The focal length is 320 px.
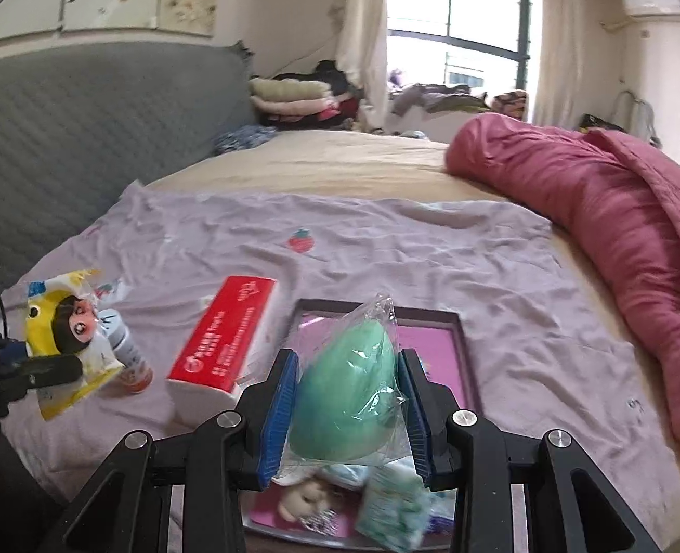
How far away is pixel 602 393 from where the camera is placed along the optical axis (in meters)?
0.299

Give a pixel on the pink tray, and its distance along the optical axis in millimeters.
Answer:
[452,330], 427 millimeters

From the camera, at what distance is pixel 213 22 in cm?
144.8

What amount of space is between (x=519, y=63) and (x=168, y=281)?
4.021 m

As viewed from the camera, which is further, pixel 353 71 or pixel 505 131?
pixel 353 71

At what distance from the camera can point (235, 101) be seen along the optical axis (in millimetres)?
1562

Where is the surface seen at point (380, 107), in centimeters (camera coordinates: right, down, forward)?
(32.7, -140.0, 239.6)

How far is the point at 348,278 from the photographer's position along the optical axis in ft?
1.722

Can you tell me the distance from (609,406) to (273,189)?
3.040 feet

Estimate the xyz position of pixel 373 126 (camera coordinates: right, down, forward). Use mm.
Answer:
(263, -1202, 2374)

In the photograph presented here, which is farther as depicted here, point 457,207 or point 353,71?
point 353,71

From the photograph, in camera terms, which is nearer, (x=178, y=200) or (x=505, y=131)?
(x=178, y=200)

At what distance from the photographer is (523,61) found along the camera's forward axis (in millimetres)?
2621

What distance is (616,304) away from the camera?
0.473 metres

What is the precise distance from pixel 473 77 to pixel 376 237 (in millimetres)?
3423

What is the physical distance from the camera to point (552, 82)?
206.8 cm

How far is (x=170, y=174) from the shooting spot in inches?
44.13

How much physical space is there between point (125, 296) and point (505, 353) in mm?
609
